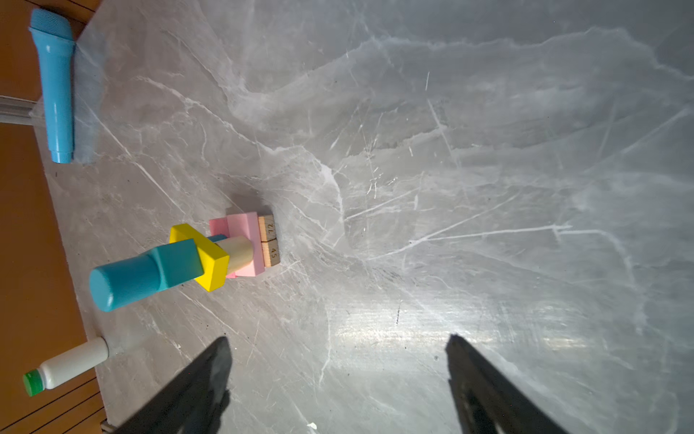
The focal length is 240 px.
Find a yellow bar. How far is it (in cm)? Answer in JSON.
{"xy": [210, 259], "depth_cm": 19.9}
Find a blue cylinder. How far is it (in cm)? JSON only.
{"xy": [124, 277], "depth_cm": 16.2}
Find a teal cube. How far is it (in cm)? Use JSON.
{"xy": [178, 263], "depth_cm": 19.0}
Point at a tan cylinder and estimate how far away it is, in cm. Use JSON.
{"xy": [240, 250], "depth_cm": 22.7}
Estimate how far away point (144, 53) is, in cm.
33.2
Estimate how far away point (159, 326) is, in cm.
40.5
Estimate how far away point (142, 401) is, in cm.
47.1
